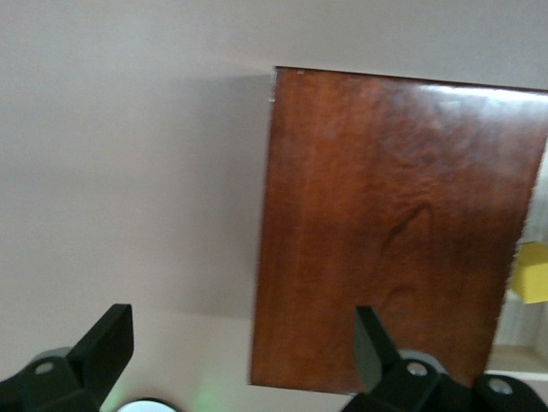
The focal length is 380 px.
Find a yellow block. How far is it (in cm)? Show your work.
Pixel: (541, 275)
Endpoints: (540, 243), (540, 301)
Span in the image = 301 - 243 = 58 px
Actual span: about 6.8 cm
Distance = focal length * actual span / span in the image = 380 * 6.8 / 58 = 44.6 cm
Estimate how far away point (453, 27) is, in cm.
51.8
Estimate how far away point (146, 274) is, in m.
0.632
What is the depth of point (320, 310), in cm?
39.5
